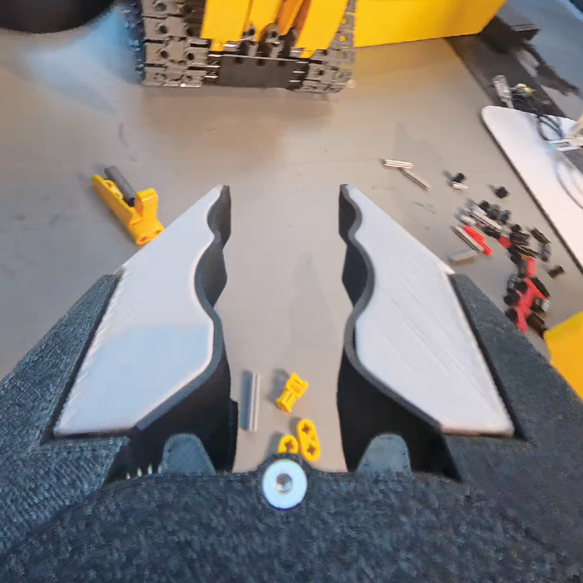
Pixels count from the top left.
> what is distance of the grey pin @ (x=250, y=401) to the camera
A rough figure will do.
Estimated at 7 inches.
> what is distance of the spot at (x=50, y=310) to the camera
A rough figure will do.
Estimated at 7 inches.
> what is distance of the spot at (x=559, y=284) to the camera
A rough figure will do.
Estimated at 11 inches.
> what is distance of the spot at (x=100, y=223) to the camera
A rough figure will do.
Estimated at 8 inches.
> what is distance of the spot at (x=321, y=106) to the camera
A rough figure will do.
Estimated at 12 inches.
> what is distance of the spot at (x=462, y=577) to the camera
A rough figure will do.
Estimated at 2 inches.
